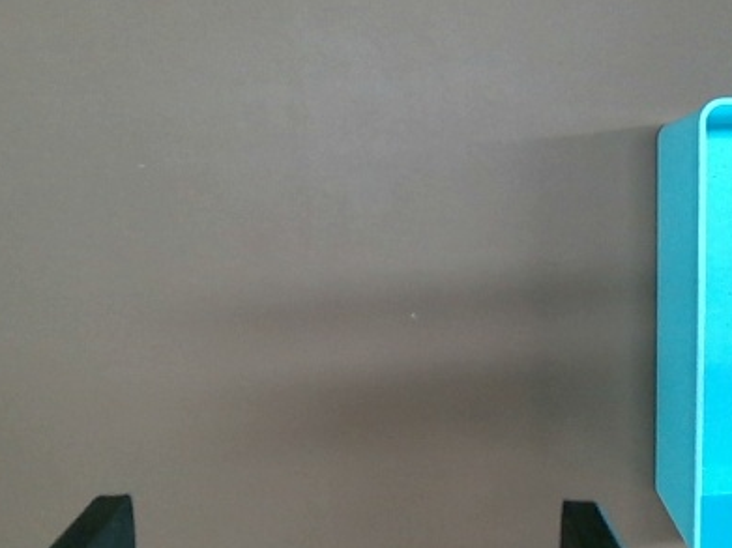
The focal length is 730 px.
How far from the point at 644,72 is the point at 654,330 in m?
0.20

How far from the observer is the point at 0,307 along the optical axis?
587mm

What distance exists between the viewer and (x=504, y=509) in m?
0.59

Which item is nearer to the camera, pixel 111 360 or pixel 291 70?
pixel 291 70

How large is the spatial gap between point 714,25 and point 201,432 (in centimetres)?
51.2

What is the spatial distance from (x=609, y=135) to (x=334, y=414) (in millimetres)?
308

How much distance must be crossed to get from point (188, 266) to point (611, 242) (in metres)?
0.33

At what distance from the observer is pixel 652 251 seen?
556 mm

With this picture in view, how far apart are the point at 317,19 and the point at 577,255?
10.62 inches

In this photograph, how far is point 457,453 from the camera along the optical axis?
58.5cm

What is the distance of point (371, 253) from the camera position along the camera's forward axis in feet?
1.86

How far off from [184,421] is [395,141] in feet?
0.92

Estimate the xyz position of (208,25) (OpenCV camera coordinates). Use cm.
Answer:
(-11.9, -18.9, 55.0)

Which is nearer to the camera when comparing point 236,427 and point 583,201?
point 583,201

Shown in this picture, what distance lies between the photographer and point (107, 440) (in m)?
0.60

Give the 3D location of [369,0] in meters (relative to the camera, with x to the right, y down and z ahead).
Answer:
(0.003, -0.206, 0.541)

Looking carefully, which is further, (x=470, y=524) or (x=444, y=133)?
(x=470, y=524)

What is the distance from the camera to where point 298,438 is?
0.59 meters

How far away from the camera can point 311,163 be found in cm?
56.0

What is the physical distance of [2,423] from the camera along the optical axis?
60.0cm

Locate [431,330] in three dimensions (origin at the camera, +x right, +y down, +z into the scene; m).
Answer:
(0.052, 0.044, 0.573)
